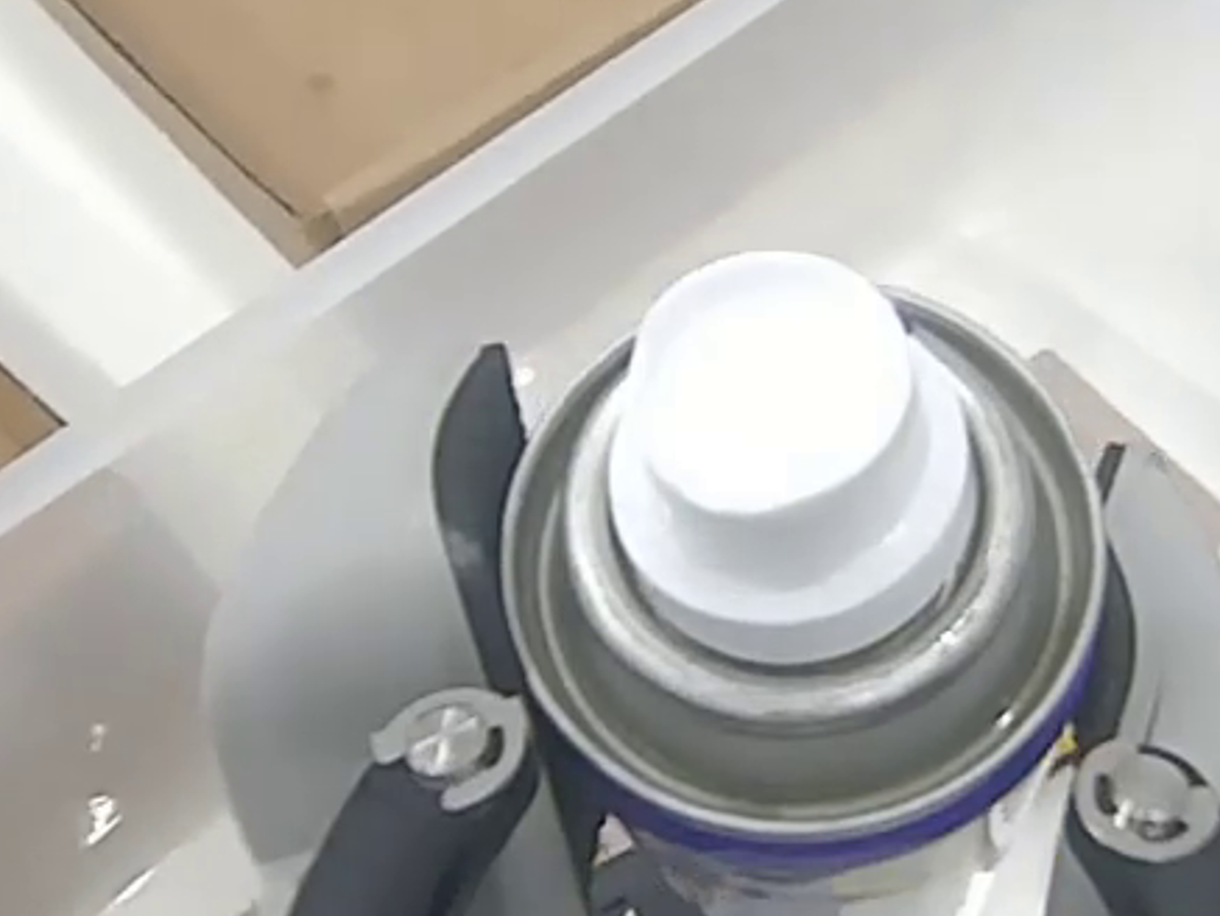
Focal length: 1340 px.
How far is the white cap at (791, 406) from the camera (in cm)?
9.8
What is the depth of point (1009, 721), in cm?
10.3
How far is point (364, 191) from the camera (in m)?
0.263
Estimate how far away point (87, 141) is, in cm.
37.2
